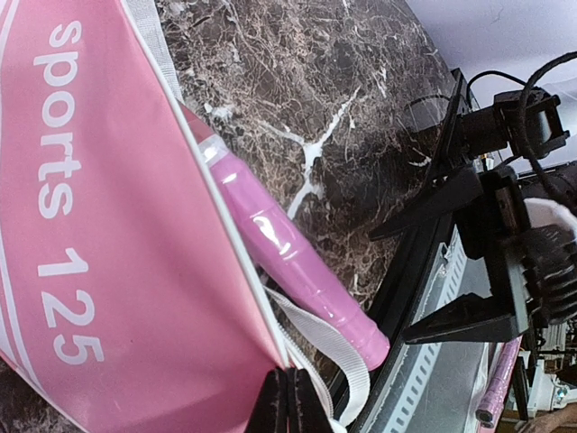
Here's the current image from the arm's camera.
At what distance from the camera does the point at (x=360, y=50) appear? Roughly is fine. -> 27 cm.
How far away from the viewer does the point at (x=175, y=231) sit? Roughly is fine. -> 10 cm.
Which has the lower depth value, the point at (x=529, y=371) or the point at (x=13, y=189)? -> The point at (x=13, y=189).
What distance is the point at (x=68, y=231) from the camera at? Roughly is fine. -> 10 cm.
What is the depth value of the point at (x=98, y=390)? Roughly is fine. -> 10 cm.
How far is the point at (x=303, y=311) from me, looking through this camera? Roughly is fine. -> 15 cm.
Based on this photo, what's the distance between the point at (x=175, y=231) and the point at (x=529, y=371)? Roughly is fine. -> 90 cm.
